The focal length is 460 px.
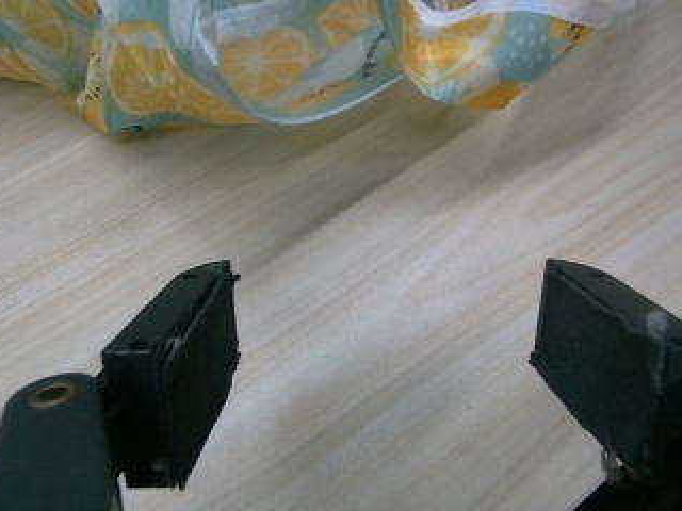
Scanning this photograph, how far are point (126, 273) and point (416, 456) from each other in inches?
4.20

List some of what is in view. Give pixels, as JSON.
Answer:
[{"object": "bag", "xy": [252, 64]}]

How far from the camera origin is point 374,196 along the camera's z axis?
158 mm

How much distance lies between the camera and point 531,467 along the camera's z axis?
4.52 inches

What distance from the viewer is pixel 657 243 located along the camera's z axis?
0.460 ft

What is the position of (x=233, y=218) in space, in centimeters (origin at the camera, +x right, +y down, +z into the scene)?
(-3.7, -1.3, 15.9)

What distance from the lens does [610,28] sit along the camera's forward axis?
186mm

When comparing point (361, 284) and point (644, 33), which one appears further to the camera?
point (644, 33)

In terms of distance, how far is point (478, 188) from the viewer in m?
0.156

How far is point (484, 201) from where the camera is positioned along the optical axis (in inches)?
6.03

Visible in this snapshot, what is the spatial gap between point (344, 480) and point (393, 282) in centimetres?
5.7

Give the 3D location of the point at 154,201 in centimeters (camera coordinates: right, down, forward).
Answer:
(-6.6, -1.9, 16.6)

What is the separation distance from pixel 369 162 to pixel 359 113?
24 mm

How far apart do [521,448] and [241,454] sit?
73 millimetres

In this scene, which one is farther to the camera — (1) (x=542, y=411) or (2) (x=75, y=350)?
(2) (x=75, y=350)

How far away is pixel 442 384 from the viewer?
0.415 ft

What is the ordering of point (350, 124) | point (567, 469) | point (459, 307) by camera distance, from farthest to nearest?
1. point (350, 124)
2. point (459, 307)
3. point (567, 469)

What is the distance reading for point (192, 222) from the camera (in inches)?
6.30
